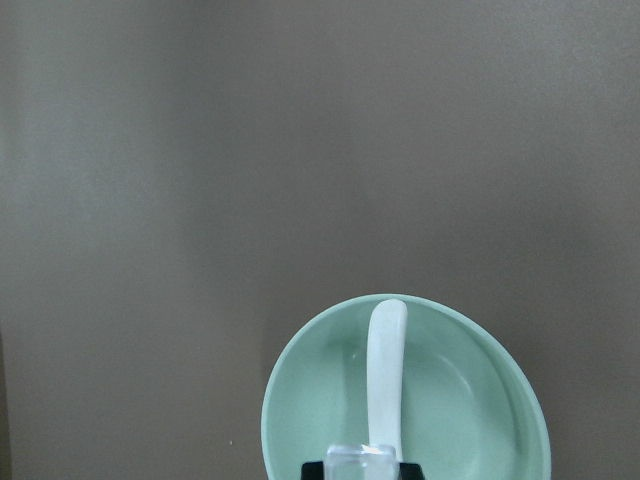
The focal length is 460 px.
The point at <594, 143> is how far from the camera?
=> 24.8 cm
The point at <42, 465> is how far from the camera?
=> 36.1 cm
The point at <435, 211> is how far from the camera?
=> 27.5 cm
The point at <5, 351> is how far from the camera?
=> 39.1 cm
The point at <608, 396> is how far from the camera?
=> 23.2 cm
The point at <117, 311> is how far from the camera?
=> 35.3 cm
